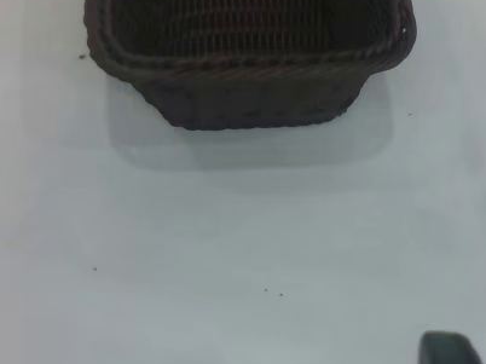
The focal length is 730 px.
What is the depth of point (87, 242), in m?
0.47
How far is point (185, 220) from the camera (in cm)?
48.9
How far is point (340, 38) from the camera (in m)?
0.55
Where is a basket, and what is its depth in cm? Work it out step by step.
Location: (254, 99)
Edge pixels: (84, 18), (415, 18)
Span in pixels = 415 - 84 = 331 px
True span ≈ 19.6 cm
Depth = focal length * true span / span in pixels = 730 * 19.6 / 331 = 43.2 cm
